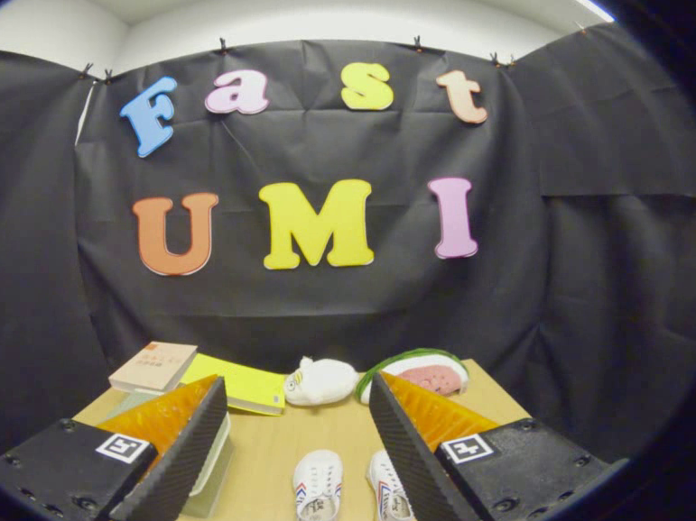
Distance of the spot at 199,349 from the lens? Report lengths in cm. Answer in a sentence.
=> The camera is 83.2cm from the spot at 199,349.
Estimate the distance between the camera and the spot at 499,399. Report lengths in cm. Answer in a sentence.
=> It's about 62.4cm away.
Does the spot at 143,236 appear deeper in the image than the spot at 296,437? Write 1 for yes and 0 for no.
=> 1
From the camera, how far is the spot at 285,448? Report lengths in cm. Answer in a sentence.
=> The depth is 45.9cm.
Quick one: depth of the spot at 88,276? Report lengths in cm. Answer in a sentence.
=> Its depth is about 75.4cm.
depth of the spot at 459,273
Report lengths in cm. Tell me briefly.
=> Estimated at 88.7cm.
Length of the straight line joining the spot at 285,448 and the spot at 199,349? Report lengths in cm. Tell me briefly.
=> Around 53.9cm, point to point.
